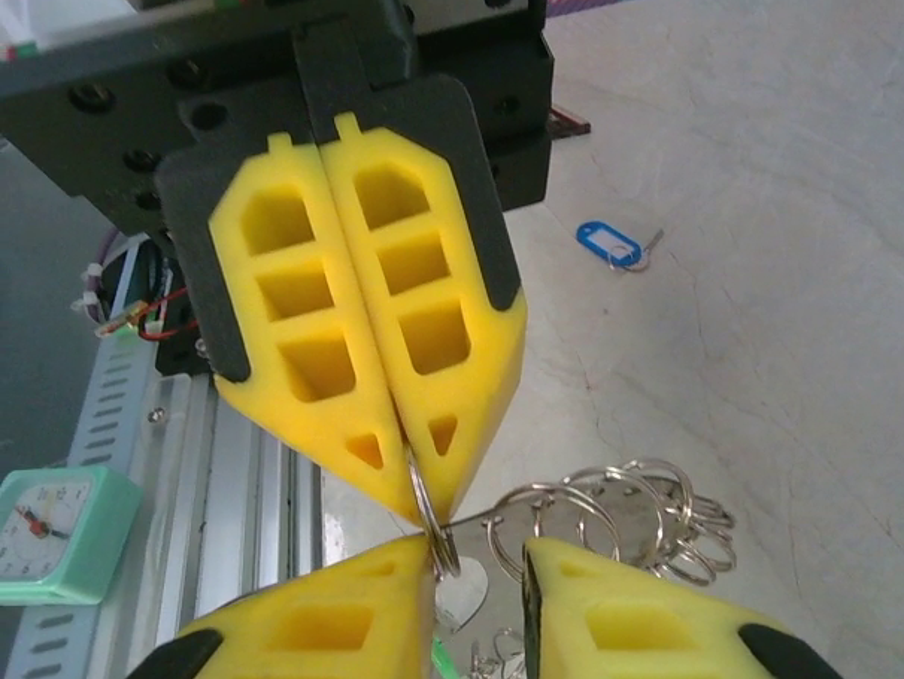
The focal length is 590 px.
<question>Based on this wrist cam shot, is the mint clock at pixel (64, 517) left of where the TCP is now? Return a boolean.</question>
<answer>true</answer>
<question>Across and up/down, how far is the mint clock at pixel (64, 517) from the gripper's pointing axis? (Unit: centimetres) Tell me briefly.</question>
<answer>Shift 20.0 centimetres left and 12.7 centimetres down.</answer>
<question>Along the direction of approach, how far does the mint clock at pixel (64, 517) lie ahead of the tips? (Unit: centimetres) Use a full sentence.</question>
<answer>To be level with the mint clock at pixel (64, 517), the gripper must still advance 14.8 centimetres.</answer>
